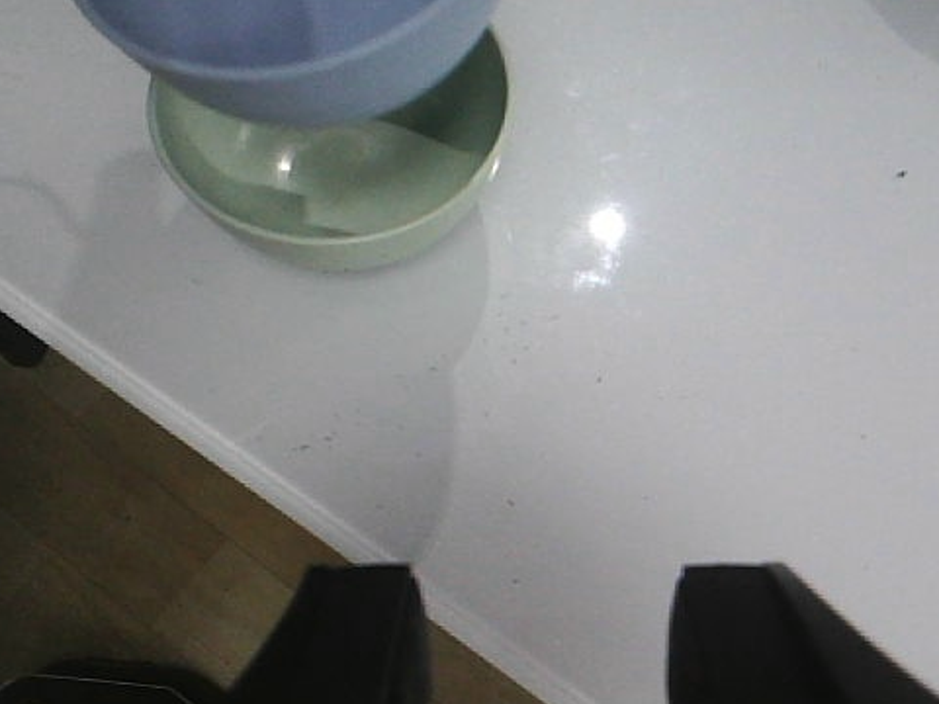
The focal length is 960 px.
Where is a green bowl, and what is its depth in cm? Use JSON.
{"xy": [347, 196], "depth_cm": 40.1}
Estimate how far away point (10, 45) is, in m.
0.436
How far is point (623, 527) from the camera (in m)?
0.356
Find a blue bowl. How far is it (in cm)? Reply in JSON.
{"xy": [282, 28], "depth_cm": 34.1}
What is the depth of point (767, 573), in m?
0.106
